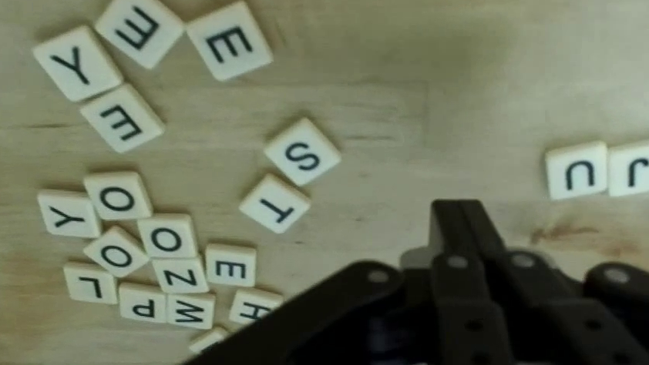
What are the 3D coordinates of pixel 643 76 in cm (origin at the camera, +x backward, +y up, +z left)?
(-16.3, 3.1, -9.4)

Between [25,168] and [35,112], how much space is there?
2.5 cm

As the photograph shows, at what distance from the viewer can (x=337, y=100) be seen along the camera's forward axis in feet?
0.572

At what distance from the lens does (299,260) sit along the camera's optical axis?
218 mm

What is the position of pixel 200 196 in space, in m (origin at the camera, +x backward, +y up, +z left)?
(-0.202, -0.005, 0.044)

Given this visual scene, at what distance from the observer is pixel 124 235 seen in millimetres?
212

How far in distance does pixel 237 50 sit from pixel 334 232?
78 mm

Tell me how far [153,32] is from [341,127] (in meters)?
0.061

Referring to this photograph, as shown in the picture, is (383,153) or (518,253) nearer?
(518,253)

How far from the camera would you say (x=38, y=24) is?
16.6 cm

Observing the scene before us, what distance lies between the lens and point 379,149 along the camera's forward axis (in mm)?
185

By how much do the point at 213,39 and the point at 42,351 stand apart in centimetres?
18.4

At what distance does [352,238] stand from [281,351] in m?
0.114

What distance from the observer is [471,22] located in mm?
156

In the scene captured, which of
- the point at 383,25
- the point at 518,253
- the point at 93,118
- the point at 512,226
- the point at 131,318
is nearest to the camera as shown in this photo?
the point at 518,253

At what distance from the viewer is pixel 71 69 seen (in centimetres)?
16.9

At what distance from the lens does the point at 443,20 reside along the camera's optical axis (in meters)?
0.157

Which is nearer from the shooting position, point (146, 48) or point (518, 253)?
point (518, 253)

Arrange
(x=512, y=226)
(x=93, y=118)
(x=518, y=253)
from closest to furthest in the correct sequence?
(x=518, y=253)
(x=93, y=118)
(x=512, y=226)

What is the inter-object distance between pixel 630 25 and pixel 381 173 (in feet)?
0.282

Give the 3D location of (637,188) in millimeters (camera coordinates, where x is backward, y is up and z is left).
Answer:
(-184, -2, -104)

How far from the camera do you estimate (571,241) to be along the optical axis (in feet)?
0.668

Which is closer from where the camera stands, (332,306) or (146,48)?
(332,306)
